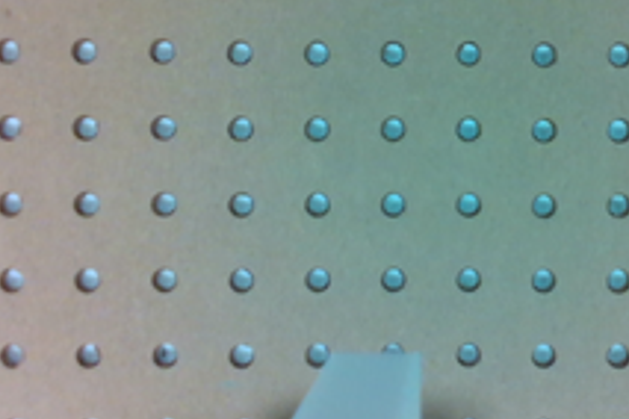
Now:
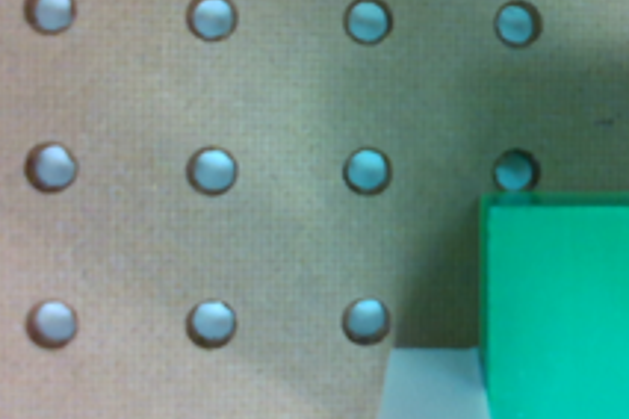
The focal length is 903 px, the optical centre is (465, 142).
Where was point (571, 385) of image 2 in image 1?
out of view
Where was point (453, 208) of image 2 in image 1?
out of view
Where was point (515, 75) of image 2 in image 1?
out of view
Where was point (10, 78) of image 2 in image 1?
out of view
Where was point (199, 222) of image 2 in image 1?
out of view
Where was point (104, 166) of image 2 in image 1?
out of view
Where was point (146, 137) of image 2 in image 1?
out of view
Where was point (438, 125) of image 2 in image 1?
out of view
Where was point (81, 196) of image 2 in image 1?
out of view
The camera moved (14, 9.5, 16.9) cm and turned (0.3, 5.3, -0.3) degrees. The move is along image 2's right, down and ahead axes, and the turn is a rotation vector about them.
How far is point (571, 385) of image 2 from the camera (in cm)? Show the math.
Same point in image 1: out of view, so can't triangulate
Estimated depth ≈ 11.9 cm
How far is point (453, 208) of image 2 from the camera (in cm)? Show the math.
Same point in image 1: out of view, so can't triangulate
Estimated depth ≈ 15.4 cm
